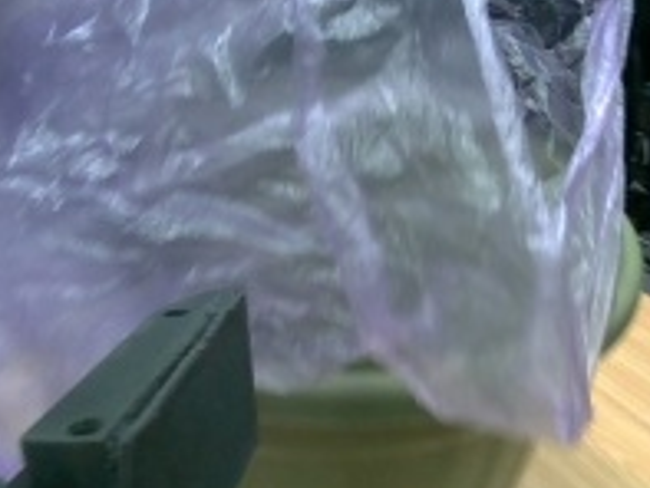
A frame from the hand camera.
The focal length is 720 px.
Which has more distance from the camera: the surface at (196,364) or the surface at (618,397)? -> The surface at (618,397).
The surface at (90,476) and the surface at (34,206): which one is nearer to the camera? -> The surface at (90,476).
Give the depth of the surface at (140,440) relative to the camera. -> 0.068 m.
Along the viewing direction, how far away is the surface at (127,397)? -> 0.071 m.
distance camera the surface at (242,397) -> 0.094 m.
